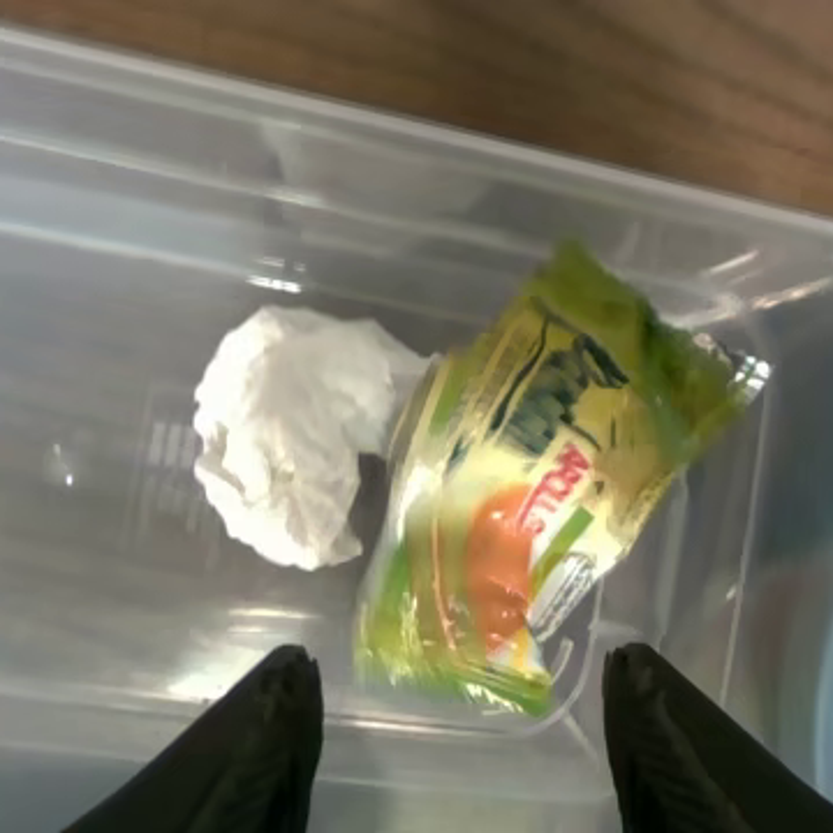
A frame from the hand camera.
> Which way would a fan aimed from the green-yellow-orange snack wrapper at pixel (605, 385) at the white tissue at pixel (313, 378) push the air, right or left as seen by the camera?
Left
> If a person has spotted the white tissue at pixel (313, 378), is looking leftward in the picture the right advice for finding the green-yellow-orange snack wrapper at pixel (605, 385)?
No
